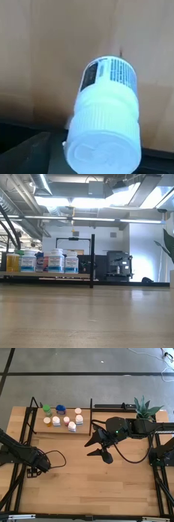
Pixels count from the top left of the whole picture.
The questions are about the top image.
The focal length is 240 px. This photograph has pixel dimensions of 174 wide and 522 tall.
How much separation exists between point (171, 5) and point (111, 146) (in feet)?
0.278

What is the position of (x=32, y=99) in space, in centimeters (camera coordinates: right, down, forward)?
(-4.2, 1.0, 18.9)

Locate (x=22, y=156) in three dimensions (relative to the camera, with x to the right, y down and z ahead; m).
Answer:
(-0.021, 0.023, 0.078)

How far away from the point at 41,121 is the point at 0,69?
2.15 inches

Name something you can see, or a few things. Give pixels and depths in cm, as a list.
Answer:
- white medicine bottle [105,119]: 9.3 cm

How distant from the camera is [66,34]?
5.94 inches

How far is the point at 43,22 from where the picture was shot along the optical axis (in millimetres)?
149

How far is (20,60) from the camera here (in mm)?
168

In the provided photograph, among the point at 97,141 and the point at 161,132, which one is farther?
the point at 161,132

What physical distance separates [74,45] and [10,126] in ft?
0.207

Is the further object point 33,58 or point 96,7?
point 33,58

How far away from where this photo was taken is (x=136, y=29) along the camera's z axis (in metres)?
0.142

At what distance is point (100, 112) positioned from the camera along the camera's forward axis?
0.096 metres

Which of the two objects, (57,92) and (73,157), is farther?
(57,92)

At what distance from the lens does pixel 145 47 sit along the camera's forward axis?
148mm

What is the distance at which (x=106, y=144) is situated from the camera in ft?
0.298

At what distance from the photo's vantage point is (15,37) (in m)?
0.158

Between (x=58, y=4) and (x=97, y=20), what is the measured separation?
24 mm
